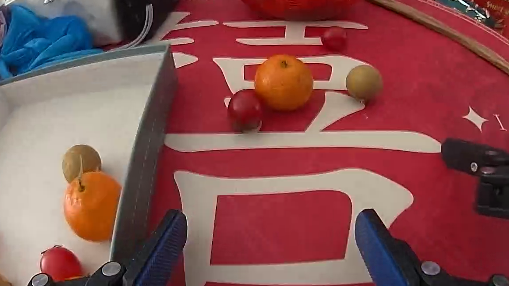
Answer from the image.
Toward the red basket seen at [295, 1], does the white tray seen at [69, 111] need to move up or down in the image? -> up
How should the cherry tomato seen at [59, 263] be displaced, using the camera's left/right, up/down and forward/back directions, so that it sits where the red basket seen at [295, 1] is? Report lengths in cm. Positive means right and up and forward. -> +12, +19, +14
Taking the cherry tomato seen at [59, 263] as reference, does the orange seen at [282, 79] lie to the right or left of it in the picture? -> right
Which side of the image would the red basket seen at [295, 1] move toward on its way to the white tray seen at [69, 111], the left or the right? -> left
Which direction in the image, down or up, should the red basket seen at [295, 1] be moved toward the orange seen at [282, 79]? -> down
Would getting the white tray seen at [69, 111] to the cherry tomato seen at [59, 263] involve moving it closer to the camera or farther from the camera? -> closer
